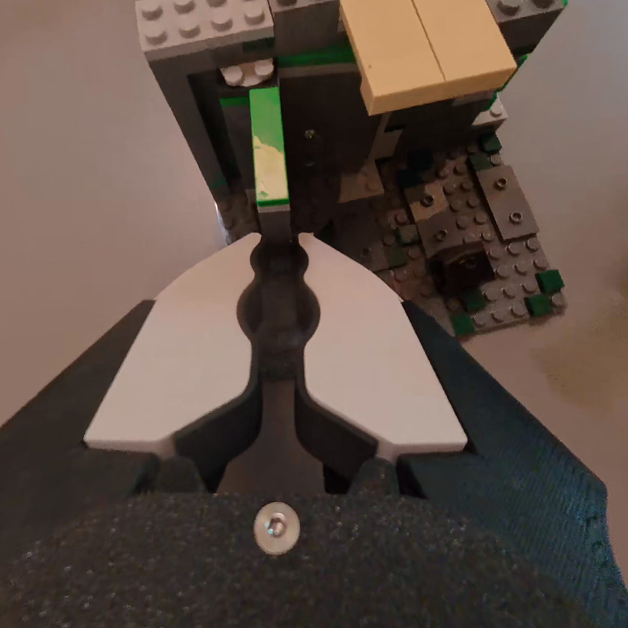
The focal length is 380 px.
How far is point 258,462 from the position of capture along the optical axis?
0.494 feet

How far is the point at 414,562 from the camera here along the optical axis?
52mm

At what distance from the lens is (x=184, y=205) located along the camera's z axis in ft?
0.528

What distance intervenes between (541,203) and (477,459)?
0.146 m

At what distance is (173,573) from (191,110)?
0.347 ft

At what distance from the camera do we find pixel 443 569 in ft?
0.169

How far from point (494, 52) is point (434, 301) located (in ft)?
0.306

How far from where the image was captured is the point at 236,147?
11.4 centimetres

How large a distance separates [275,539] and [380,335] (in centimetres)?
4.6

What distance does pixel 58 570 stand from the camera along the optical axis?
4.7 cm

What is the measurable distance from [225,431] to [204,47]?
86mm

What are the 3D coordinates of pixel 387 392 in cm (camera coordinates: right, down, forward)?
(1.3, 1.4, 7.6)

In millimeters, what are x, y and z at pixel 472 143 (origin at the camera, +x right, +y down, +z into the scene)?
(69, -75, 164)

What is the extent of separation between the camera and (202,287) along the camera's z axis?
96 mm

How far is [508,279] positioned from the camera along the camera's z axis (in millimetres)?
160

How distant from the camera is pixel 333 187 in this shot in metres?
0.156

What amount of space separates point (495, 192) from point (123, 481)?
164 mm

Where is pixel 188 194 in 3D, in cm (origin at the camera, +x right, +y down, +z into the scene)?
(-5.7, -5.5, 16.2)

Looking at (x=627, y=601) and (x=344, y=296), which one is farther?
(x=344, y=296)
